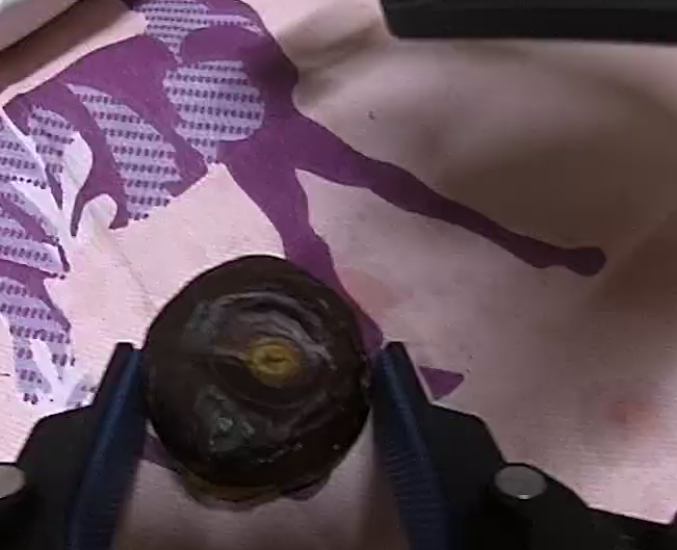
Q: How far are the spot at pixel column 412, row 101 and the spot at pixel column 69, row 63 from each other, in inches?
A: 3.9 in
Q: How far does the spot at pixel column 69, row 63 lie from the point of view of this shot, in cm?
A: 16.7 cm
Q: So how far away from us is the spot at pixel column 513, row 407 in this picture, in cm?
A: 12.8 cm
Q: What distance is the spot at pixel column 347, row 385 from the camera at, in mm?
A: 112 mm
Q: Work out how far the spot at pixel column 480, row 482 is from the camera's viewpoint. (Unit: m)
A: 0.086 m
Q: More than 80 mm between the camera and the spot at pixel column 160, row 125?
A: yes
